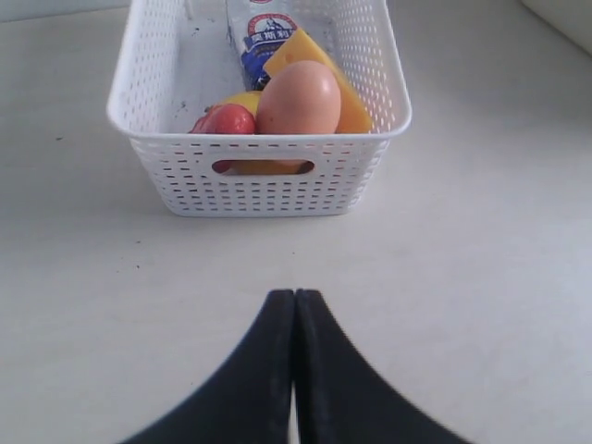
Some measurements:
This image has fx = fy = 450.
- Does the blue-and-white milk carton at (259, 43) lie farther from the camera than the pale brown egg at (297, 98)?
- Yes.
